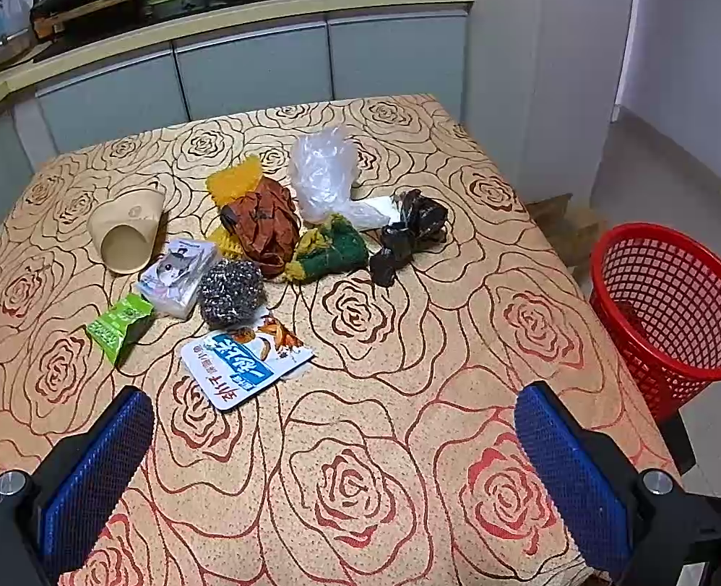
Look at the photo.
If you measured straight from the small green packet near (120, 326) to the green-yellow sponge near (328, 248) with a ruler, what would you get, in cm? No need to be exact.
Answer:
18cm.
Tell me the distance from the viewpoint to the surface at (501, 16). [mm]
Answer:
855mm.
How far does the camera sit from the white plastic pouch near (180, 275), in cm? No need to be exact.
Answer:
35cm.
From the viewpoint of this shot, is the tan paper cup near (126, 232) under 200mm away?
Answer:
No.
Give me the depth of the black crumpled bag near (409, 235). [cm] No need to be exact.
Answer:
36cm.
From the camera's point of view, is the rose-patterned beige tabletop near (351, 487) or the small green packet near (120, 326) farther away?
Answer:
The small green packet.
